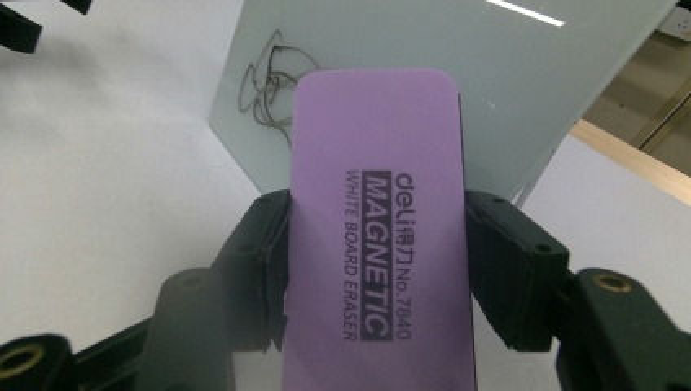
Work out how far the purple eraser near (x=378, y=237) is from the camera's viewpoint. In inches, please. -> ~3 inches
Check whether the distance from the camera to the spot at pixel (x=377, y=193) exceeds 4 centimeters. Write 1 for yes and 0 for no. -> 1
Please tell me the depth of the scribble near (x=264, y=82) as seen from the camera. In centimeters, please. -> ~23 centimeters
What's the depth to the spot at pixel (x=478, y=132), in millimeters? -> ~138 millimeters
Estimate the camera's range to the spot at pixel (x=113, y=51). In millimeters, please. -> ~338 millimeters
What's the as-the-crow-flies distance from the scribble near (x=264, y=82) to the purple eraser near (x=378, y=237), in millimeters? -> ~178 millimeters
